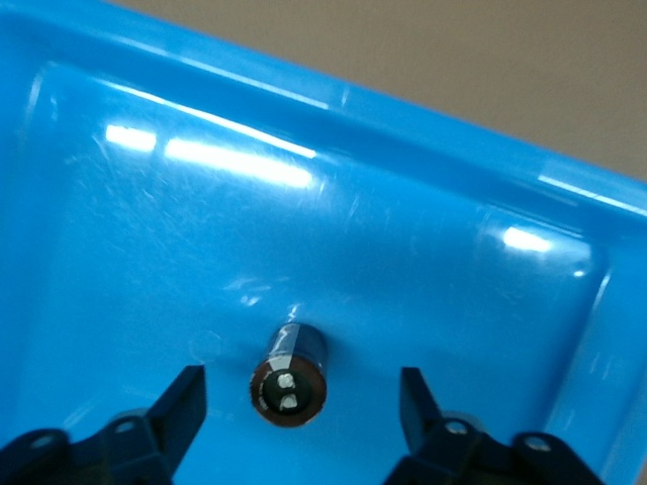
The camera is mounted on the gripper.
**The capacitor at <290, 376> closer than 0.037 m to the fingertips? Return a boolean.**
True

